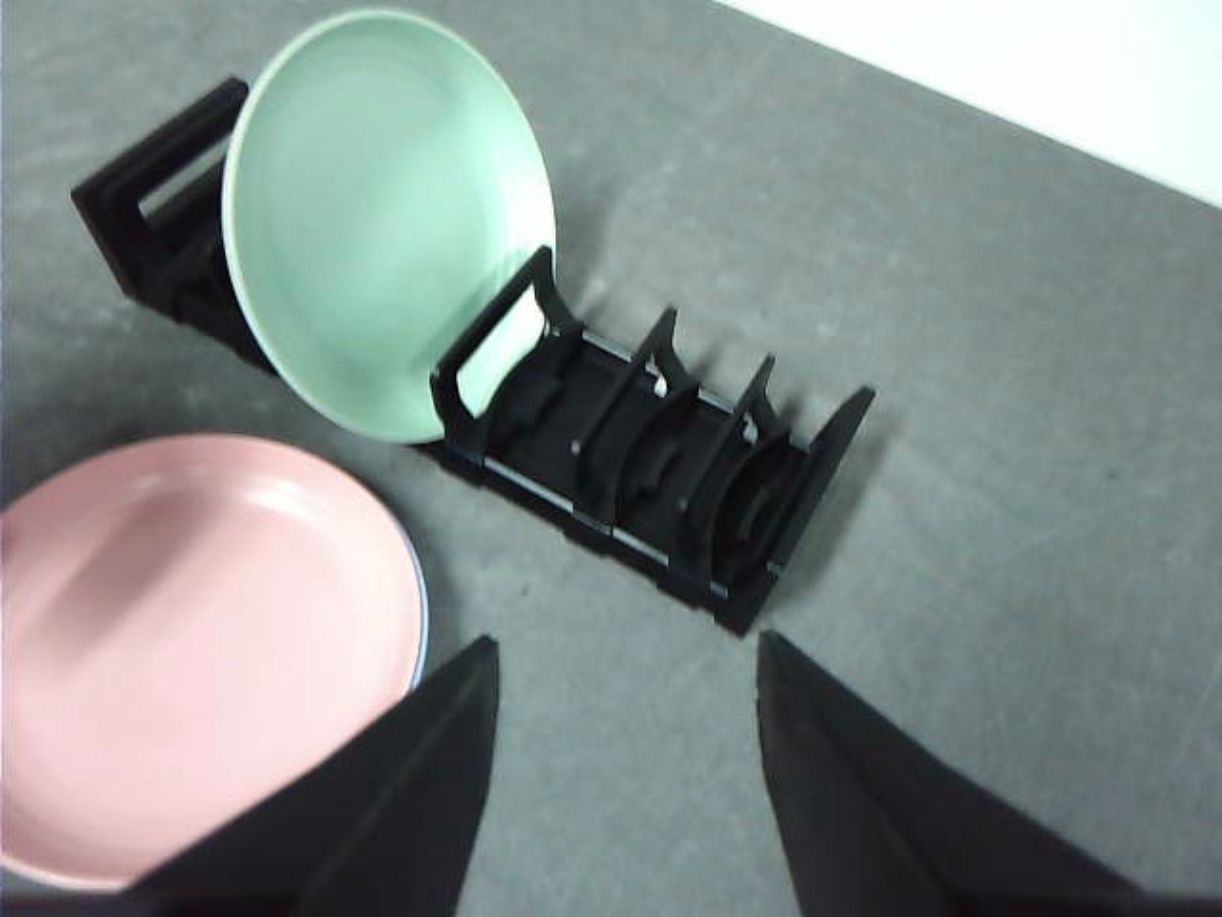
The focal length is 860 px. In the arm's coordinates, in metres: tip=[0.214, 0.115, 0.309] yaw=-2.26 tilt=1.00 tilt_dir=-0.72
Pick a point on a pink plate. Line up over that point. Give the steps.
Pink plate: pixel (214, 597)
Going straight down, the gripper lands: below the picture
Gap right in the picture ≈ -0.182 m
Gap up in the picture ≈ 0.138 m
Picture right, in the arm's axes = (cos(yaw), sin(yaw)) = (cos(-2.26), sin(-2.26)) = (-0.636, -0.772)
Picture up, in the arm's axes = (-sin(yaw), cos(yaw)) = (0.772, -0.636)
Move = gap right * picture right + gap up * picture up = -0.182 * (-0.636, -0.772) + 0.138 * (0.772, -0.636) = (0.222, 0.053) m
Goal = tip + move = (0.214, 0.115) + (0.222, 0.053) = (0.436, 0.168) m
Length of the move = sqrt(0.222^2 + 0.053^2) = 0.228 m
Lined up to begin with (within 0.02 m)? 0.228 >= 0.02, so no
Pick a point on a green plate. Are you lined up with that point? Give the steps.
Green plate: pixel (388, 191)
Going straight down, the gripper lands: below the picture
Gap right in the picture ≈ -0.111 m
Gap up in the picture ≈ 0.311 m
Picture right, in the arm's axes = (cos(yaw), sin(yaw)) = (cos(-2.26), sin(-2.26)) = (-0.636, -0.772)
Picture up, in the arm's axes = (-sin(yaw), cos(yaw)) = (0.772, -0.636)
Move = gap right * picture right + gap up * picture up = -0.111 * (-0.636, -0.772) + 0.311 * (0.772, -0.636) = (0.311, -0.112) m
Goal = tip + move = (0.214, 0.115) + (0.311, -0.112) = (0.525, 0.003) m
Length of the move = sqrt(0.311^2 + (-0.112)^2) = 0.331 m
Lined up (within 0.02 m)? 0.331 >= 0.02, so no
